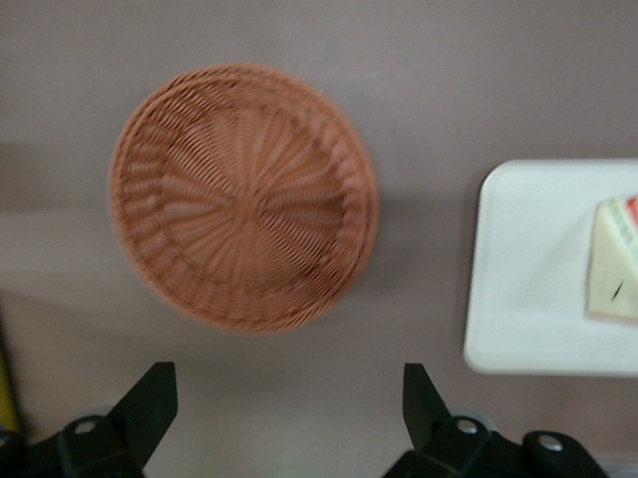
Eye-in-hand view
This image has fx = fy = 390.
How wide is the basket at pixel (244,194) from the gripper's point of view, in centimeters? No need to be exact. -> 29 cm
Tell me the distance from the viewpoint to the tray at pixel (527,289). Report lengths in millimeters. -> 472 mm
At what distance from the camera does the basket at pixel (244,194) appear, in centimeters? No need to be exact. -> 45 cm
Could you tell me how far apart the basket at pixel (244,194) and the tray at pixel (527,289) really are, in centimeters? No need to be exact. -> 36 cm
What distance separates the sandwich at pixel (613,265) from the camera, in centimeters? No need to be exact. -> 46 cm
